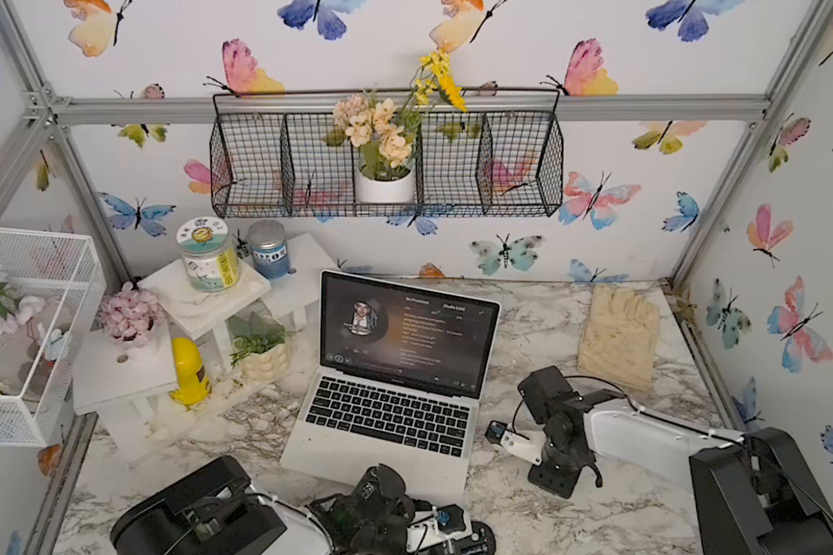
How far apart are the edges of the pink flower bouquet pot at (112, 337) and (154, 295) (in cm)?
8.2
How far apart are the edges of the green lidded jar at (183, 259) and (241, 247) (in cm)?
8.5
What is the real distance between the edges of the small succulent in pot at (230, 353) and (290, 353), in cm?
10.5
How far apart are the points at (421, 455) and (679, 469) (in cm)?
47.8
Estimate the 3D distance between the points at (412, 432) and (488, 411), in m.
0.15
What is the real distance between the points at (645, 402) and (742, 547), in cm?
60.3
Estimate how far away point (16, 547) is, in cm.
91.2
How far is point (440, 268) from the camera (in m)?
1.25
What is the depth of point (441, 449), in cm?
97.7
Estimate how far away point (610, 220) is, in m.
1.15
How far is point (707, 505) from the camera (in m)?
0.50
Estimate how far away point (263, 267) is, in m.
1.00
